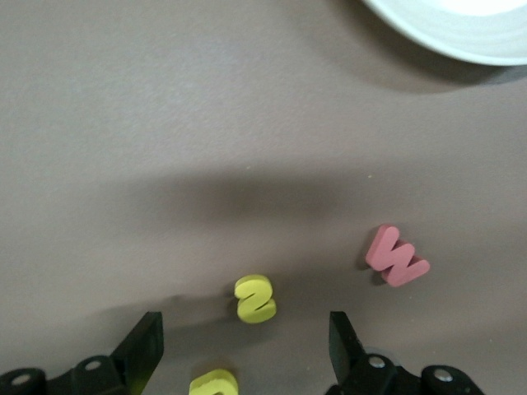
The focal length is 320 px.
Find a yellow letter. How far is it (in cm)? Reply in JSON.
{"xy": [253, 290], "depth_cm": 16.6}
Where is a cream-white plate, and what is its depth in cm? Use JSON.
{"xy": [483, 32], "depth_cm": 15.4}
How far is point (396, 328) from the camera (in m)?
0.188
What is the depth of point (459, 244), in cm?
18.3
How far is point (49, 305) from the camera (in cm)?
16.1
